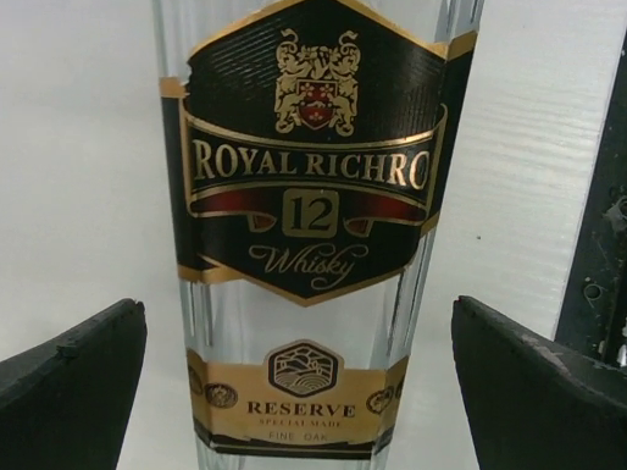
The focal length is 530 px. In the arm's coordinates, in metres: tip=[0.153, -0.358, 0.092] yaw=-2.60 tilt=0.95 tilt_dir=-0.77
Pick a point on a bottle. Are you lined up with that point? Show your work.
Bottle: at (315, 40)
Spot straight below the gripper: (296, 310)
Offset right in the picture ≈ 0.021 m
Offset up in the picture ≈ 0.056 m
Picture right, in the arm's axes = (cos(yaw), sin(yaw)) = (cos(-2.60), sin(-2.60)) = (-0.857, -0.516)
Picture up, in the arm's axes = (-sin(yaw), cos(yaw)) = (0.516, -0.857)
Move = offset right * picture right + offset up * picture up = 0.021 * (-0.857, -0.516) + 0.056 * (0.516, -0.857) = (0.011, -0.059) m
Goal = tip + move = (0.153, -0.358) + (0.011, -0.059) = (0.164, -0.417) m
Distance to move = sqrt(0.011^2 + (-0.059)^2) = 0.060 m
Lined up (within 0.02 m)? 0.060 >= 0.02, so no
